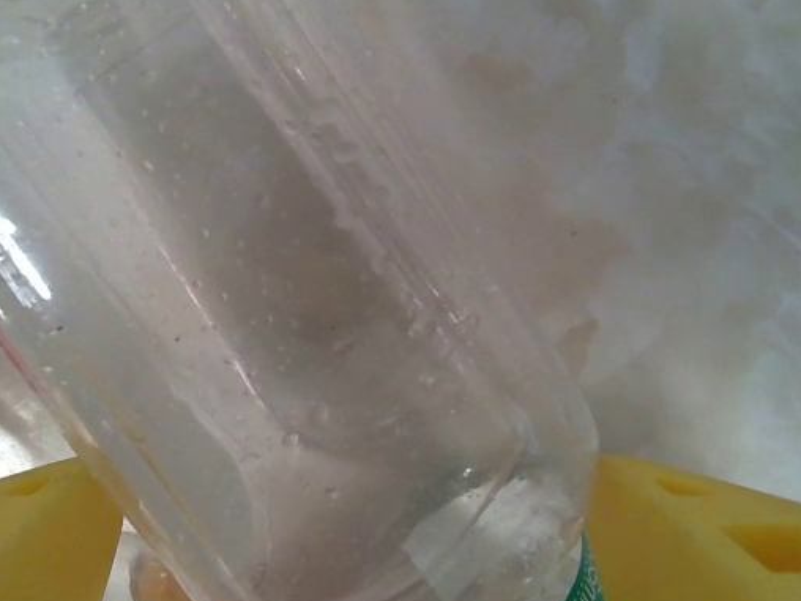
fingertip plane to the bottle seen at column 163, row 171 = 1.9 in.
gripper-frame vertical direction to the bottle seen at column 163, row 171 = Up.
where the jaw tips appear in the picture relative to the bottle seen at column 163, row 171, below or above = Below.
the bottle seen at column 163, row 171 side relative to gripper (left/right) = Left.
